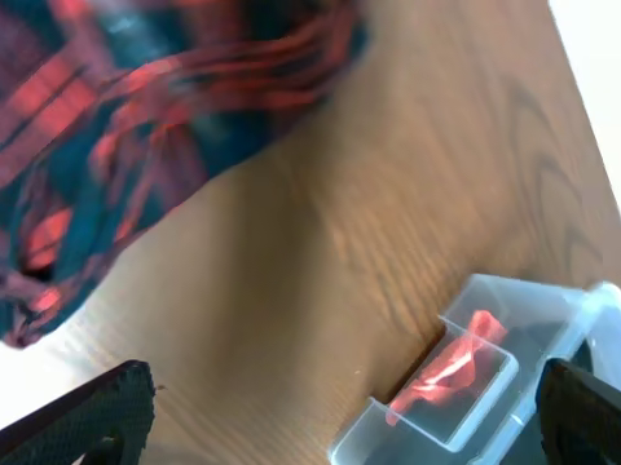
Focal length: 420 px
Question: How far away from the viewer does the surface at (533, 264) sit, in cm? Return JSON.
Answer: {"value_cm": 48}

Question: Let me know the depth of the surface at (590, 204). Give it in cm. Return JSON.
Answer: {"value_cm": 52}

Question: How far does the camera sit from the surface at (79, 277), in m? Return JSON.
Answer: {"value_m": 0.22}

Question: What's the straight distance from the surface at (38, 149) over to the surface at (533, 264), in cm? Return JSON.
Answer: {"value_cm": 49}

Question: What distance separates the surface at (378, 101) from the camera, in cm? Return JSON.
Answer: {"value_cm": 34}

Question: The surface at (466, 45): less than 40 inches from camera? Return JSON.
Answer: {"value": true}

